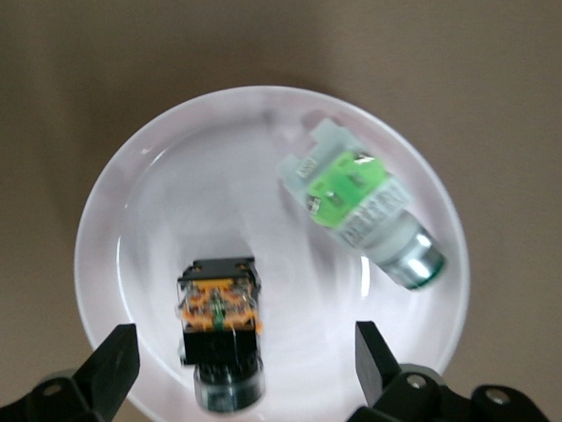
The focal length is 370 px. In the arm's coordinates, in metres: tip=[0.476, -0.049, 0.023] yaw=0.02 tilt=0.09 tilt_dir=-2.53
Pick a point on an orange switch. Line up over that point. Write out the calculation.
Orange switch: pixel (218, 320)
Where the gripper would land: (246, 328)
Offset right in the picture ≈ -0.012 m
Offset up in the picture ≈ 0.004 m
Picture right, in the arm's axes = (cos(yaw), sin(yaw)) = (cos(0.02), sin(0.02)) = (1.000, 0.020)
Picture up, in the arm's axes = (-sin(yaw), cos(yaw)) = (-0.020, 1.000)
Move = offset right * picture right + offset up * picture up = -0.012 * (1.000, 0.020) + 0.004 * (-0.020, 1.000) = (-0.012, 0.004) m
Target = tip + move = (0.476, -0.049) + (-0.012, 0.004) = (0.464, -0.045) m
Distance to move = sqrt((-0.012)^2 + 0.004^2) = 0.013 m
Lined up before moving (within 0.02 m)? 0.013 < 0.02, so yes
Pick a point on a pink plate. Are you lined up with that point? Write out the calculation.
Pink plate: pixel (155, 184)
Where the gripper would land: (246, 328)
Offset right in the picture ≈ -0.046 m
Offset up in the picture ≈ 0.062 m
Picture right, in the arm's axes = (cos(yaw), sin(yaw)) = (cos(0.02), sin(0.02)) = (1.000, 0.020)
Picture up, in the arm's axes = (-sin(yaw), cos(yaw)) = (-0.020, 1.000)
Move = offset right * picture right + offset up * picture up = -0.046 * (1.000, 0.020) + 0.062 * (-0.020, 1.000) = (-0.047, 0.061) m
Target = tip + move = (0.476, -0.049) + (-0.047, 0.061) = (0.429, 0.012) m
Distance to move = sqrt((-0.047)^2 + 0.061^2) = 0.077 m
Lined up (within 0.02 m)? 0.077 >= 0.02, so no
